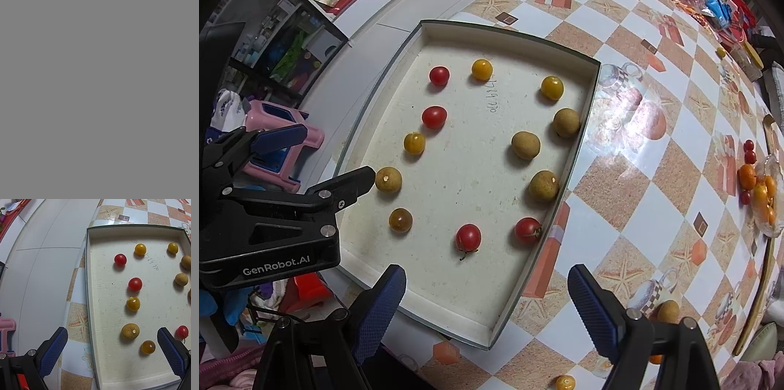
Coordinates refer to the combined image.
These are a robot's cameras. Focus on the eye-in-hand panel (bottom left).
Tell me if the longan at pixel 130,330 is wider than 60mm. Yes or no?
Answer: no
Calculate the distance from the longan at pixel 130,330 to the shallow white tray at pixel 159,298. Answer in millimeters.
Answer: 79mm
